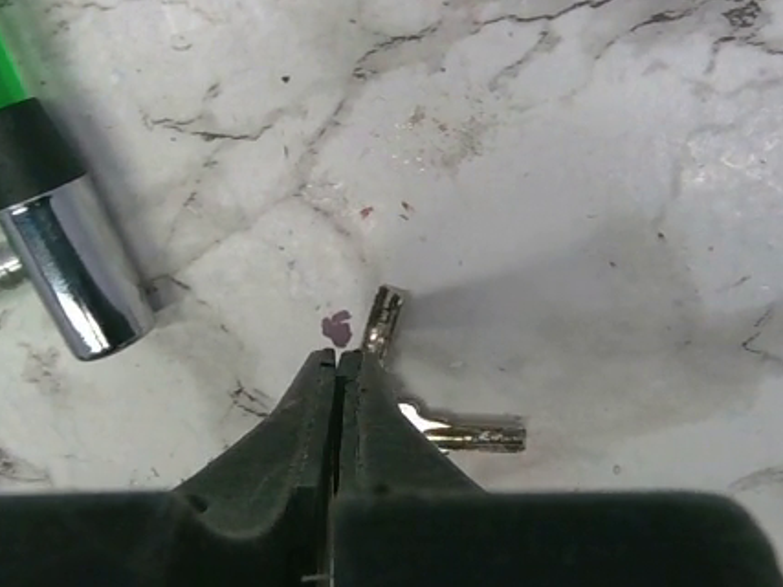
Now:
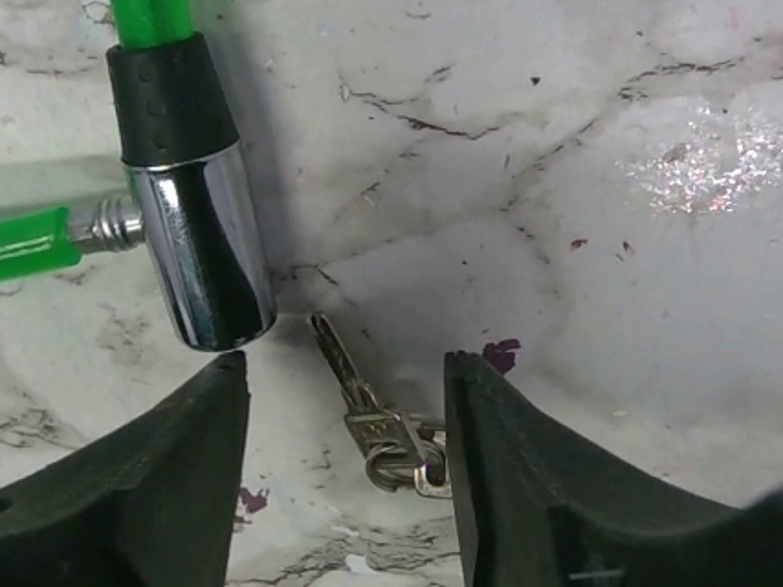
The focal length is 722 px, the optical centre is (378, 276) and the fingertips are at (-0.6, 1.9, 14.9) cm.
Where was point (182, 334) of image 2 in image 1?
[74, 352]
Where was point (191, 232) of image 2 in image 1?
[54, 258]
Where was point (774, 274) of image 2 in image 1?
[539, 205]
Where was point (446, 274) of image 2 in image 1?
[270, 262]
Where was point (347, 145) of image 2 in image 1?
[162, 166]
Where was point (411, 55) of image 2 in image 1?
[187, 81]
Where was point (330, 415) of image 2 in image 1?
[219, 410]
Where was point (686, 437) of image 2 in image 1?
[522, 377]
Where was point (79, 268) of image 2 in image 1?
out of view
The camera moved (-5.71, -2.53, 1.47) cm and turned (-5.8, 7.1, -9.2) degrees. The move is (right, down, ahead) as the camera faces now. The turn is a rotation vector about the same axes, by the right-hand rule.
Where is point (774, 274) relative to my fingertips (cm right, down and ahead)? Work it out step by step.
Same point in image 1: (539, 205)
Lens distortion: small
Without the rotation = (539, 205) rotated by (5.8, -7.1, 9.2) degrees = (464, 152)
Parallax in x = 464 - 774 = -310 px
Pixels from centre = 464 - 378 = 86 px
Depth = (focal length * move right - pixels from centre * move ahead) / parallax = (722 * (-5.71) - 86 * 1.47) / (-310) = (-4122.62 - 126.42) / (-310) = -4249.04 / (-310) = 13.7 cm
Right of the camera = (x - centre x) * depth / focal length = (774 - 378) * 13.7 / 722 = 7.5 cm
Down from the camera = (y - centre y) * depth / focal length = (274 - 276) * 13.7 / 722 = 0.0 cm
From the fingertips = (right, down, depth) - fingertips = (7.5, 0.0, 13.7) - (-0.6, 1.9, 14.9) = (8.1, -1.9, -1.2) cm
Would closing now pinch that exact spot? no
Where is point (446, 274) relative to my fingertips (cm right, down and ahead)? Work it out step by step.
Same point in image 1: (270, 262)
Lens distortion: small
Without the rotation = (270, 262) rotated by (5.8, -7.1, 9.2) degrees = (185, 162)
Parallax in x = 185 - 446 = -261 px
Pixels from centre = 185 - 378 = -193 px
Depth = (focal length * move right - pixels from centre * move ahead) / parallax = (722 * (-5.71) - (-193) * 1.47) / (-261) = (-4122.62 - (-283.71)) / (-261) = -3838.91 / (-261) = 14.7 cm
Right of the camera = (x - centre x) * depth / focal length = (446 - 378) * 14.7 / 722 = 1.4 cm
Down from the camera = (y - centre y) * depth / focal length = (274 - 276) * 14.7 / 722 = 0.0 cm
From the fingertips = (right, down, depth) - fingertips = (1.4, 0.0, 14.7) - (-0.6, 1.9, 14.9) = (2.0, -1.9, -0.2) cm
Would closing now pinch that exact spot? maybe
